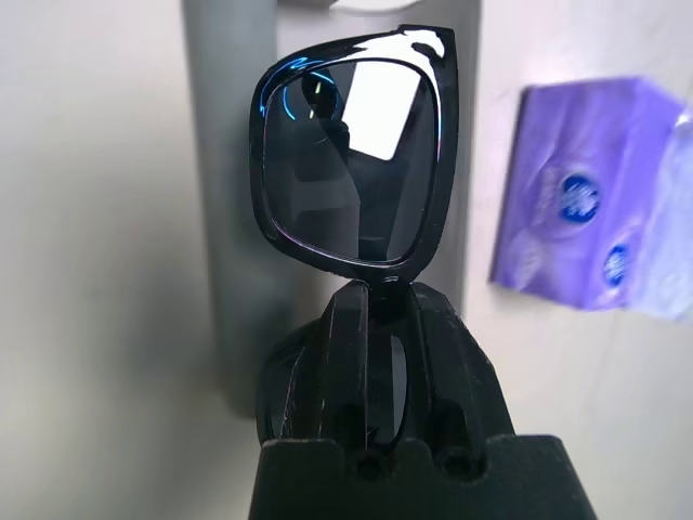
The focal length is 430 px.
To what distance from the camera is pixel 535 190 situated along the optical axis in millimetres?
238

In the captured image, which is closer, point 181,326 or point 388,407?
point 388,407

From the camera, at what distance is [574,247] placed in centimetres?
22.3

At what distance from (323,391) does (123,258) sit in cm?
9.3

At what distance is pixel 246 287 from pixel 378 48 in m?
0.10

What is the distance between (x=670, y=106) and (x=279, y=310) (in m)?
0.22

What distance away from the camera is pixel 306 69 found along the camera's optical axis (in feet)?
0.34

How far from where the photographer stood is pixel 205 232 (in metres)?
0.15

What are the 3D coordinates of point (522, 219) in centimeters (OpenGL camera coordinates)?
(10.5, 2.4, -24.5)

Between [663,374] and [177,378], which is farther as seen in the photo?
[663,374]

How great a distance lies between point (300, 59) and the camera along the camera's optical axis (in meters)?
0.10

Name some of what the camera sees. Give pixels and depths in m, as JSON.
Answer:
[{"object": "black sunglasses", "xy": [353, 161], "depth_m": 0.110}]

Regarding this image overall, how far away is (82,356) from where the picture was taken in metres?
0.14

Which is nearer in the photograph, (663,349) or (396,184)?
(396,184)

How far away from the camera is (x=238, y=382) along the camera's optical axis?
6.91 inches

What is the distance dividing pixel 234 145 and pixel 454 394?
10.1 cm

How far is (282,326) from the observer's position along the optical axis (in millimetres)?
182

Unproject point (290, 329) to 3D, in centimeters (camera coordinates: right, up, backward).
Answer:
(-2.2, -3.0, -18.4)
